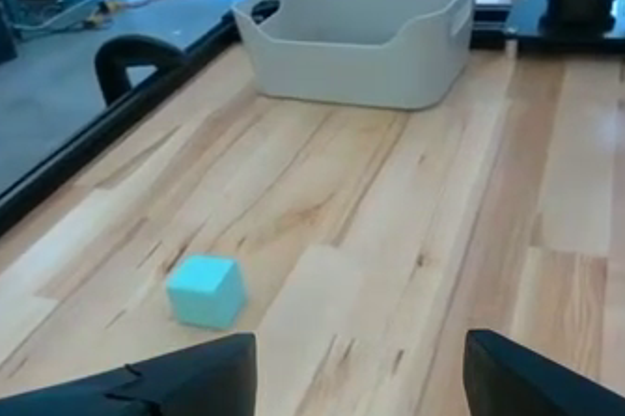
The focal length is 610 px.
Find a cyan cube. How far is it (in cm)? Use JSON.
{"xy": [208, 291], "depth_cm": 32.6}
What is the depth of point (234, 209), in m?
0.433
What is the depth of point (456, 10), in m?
0.481
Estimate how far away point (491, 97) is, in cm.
51.5
